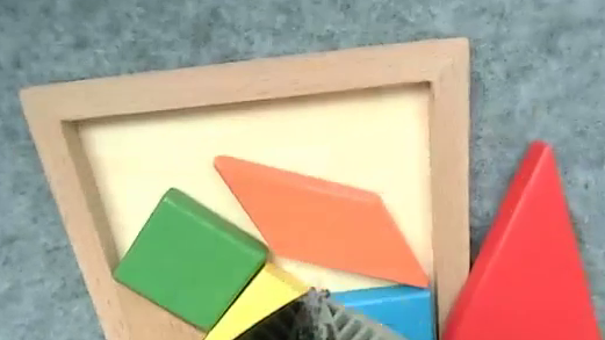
Which way does the green square have to go in the picture to reach the big red triangle at (521, 312)? Up or down?
Down.

Relative position in the image: is the big red triangle at (521, 312) right or left of the green square?
Right.

In image coordinates, is the big red triangle at (521, 312) located right or left of the yellow triangle at (273, 288)?
Right.

